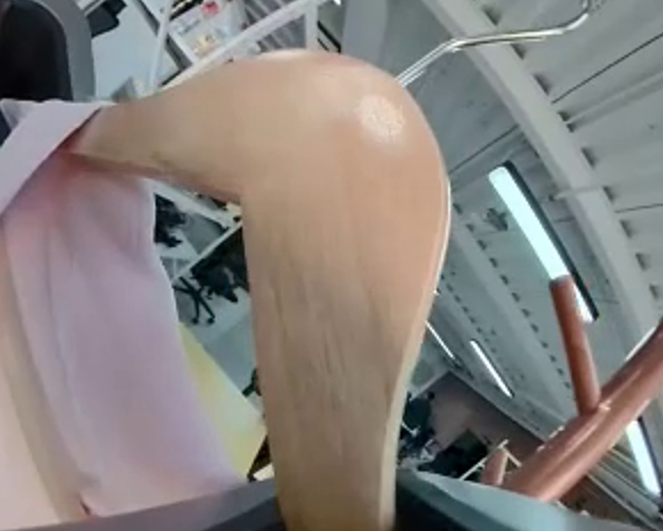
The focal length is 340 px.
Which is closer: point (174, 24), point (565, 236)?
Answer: point (174, 24)
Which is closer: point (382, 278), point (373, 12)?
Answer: point (382, 278)
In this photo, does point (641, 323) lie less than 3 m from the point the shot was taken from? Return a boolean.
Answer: true
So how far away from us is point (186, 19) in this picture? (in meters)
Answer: 1.03
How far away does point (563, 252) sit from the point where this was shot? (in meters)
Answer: 1.76
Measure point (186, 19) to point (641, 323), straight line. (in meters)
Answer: 2.73
